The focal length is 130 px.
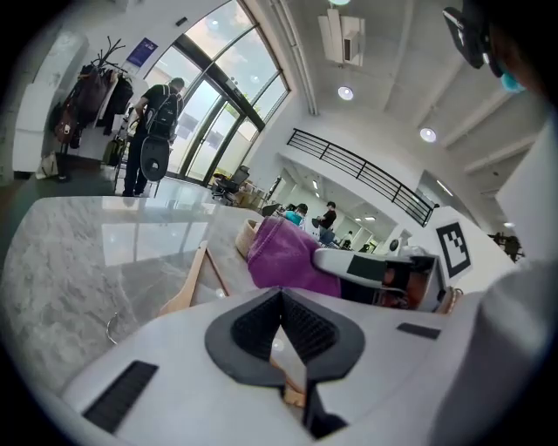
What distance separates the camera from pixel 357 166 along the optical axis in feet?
13.77

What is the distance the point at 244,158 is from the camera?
4.29 meters

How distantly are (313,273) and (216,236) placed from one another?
0.39 metres

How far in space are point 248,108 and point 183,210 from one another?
4.28 m

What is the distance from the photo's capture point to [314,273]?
13.9 centimetres

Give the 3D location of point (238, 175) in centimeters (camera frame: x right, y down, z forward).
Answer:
(-111.4, -132.9, 353.3)

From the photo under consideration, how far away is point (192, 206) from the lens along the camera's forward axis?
52.0 centimetres

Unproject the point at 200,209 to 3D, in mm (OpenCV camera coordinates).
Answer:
(-344, -58, 541)

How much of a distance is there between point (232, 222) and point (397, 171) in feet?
19.26

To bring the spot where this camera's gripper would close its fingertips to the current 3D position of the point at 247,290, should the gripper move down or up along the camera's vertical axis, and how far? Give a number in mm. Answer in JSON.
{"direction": "down", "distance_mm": 114}

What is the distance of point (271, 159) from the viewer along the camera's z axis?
5040 mm

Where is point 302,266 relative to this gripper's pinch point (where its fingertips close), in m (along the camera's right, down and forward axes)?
(0.019, -0.006, 0.028)

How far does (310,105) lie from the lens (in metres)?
4.32

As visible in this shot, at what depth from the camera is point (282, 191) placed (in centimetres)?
722.0

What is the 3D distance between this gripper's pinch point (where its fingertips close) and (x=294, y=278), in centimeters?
2.6

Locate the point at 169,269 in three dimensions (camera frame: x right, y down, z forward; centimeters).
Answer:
(-22.1, 9.7, 21.6)

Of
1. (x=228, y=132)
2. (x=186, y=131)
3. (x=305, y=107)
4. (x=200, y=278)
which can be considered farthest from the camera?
(x=305, y=107)

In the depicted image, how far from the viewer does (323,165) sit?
4.55 m

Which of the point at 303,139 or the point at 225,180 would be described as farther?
the point at 303,139

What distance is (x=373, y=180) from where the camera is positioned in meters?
4.05

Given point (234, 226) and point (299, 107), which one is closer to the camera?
point (234, 226)

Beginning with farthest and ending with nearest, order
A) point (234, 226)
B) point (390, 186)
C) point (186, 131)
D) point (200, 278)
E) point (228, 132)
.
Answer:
point (390, 186) > point (228, 132) > point (186, 131) > point (234, 226) > point (200, 278)

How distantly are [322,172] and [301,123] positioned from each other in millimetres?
2593

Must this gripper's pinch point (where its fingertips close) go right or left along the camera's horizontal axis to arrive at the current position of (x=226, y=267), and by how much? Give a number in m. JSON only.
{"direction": "left", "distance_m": 0.145}

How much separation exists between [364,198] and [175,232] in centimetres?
509.8

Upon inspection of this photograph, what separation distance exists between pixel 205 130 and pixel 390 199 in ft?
19.96

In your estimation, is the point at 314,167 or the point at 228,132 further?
the point at 314,167
